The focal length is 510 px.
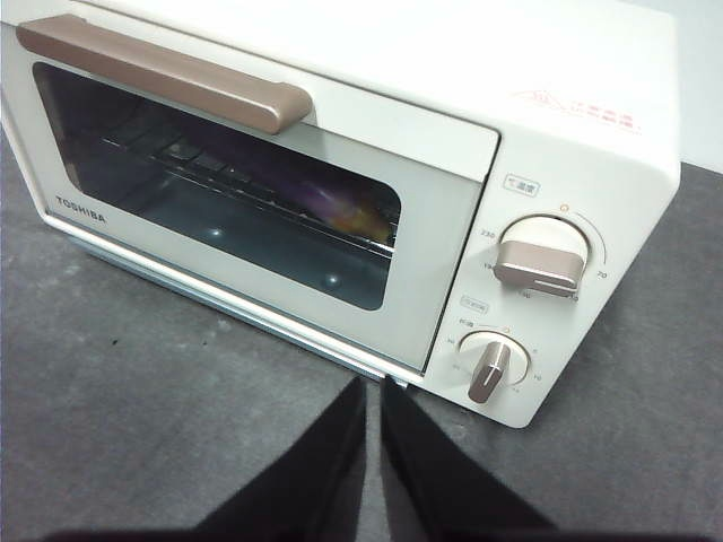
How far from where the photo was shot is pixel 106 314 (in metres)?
0.352

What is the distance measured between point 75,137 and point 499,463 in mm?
334

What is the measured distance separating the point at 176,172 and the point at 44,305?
14.3cm

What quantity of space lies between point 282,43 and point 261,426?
0.695 feet

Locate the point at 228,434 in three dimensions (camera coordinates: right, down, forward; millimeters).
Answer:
(-83, 97, 300)

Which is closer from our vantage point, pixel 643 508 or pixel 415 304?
pixel 415 304

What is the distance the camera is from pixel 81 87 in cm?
31.6

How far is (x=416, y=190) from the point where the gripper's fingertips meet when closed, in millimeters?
120

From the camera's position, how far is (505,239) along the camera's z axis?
0.214 metres

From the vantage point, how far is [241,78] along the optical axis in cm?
20.9

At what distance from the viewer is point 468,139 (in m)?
0.197

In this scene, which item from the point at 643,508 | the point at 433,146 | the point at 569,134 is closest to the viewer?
the point at 569,134

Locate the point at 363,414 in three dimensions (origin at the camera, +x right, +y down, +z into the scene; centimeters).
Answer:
(-0.1, 3.0, 10.4)

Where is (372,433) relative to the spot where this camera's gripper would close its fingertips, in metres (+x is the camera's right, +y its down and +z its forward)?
(0.000, 0.070, 0.187)

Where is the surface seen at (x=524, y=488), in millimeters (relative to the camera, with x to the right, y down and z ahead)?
(89, 127, 297)

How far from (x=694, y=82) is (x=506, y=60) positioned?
17.70 inches

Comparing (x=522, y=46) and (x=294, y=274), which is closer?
(x=522, y=46)

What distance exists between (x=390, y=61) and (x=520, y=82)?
54 mm

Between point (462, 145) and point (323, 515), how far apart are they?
0.159 m

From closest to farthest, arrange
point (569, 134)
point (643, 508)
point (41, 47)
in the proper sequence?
1. point (569, 134)
2. point (41, 47)
3. point (643, 508)

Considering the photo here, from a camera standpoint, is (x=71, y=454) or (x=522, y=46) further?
(x=71, y=454)

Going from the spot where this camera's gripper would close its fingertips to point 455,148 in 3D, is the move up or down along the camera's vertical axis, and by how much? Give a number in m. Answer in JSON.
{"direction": "up", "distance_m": 0.078}

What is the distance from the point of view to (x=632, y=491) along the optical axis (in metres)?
0.302

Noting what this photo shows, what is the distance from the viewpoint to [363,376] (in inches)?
13.27

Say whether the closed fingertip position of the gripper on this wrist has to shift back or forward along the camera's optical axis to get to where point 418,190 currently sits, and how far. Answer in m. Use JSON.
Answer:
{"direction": "forward", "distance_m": 0.099}

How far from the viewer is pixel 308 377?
33.4 centimetres

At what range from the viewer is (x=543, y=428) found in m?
0.326
